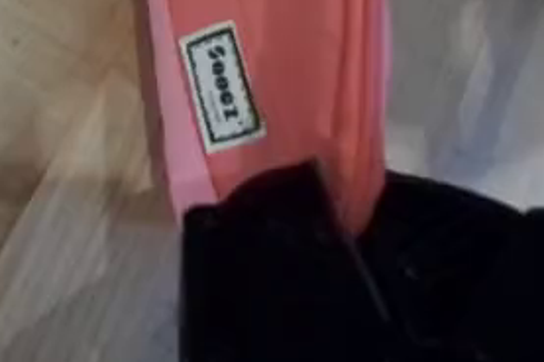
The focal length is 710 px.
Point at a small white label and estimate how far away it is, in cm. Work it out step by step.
Position in the image: (232, 124)
Edge pixels: (203, 30), (236, 143)
Span in the image = √((236 − 203)² + (143 − 30)²) = 118 px
Physical span ≈ 3.6 cm
Depth = focal length × physical span ÷ span in the image = 710 × 3.6 ÷ 118 = 21.7 cm
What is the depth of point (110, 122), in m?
0.25
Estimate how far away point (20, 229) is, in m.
0.23
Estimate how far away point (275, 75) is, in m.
0.20
